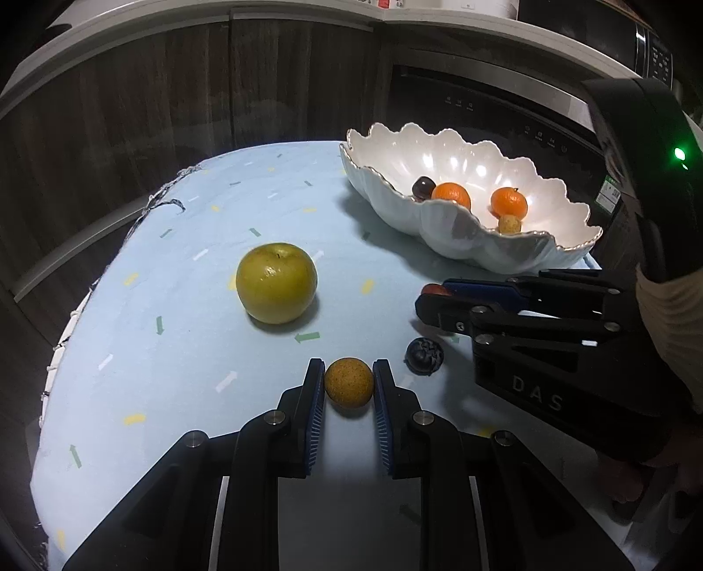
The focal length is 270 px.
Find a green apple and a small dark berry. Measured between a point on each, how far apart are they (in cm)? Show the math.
Green apple: at (277, 283), depth ≈ 13.5 cm
Small dark berry: at (424, 355), depth ≈ 14.0 cm
Difference in the image plane ≈ 8.7 cm
Depth difference = 14.0 − 13.5 = 0.5 cm
Total distance = √(difference in the image plane² + depth difference²) = √(8.7² + 0.5²) = 8.7 cm
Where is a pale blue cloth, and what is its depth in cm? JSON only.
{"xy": [175, 350], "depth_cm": 13.8}
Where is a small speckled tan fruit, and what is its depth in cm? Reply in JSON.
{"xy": [349, 384], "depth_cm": 10.7}
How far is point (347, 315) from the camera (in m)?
0.170
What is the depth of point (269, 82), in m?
0.387
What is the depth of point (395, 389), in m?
0.098
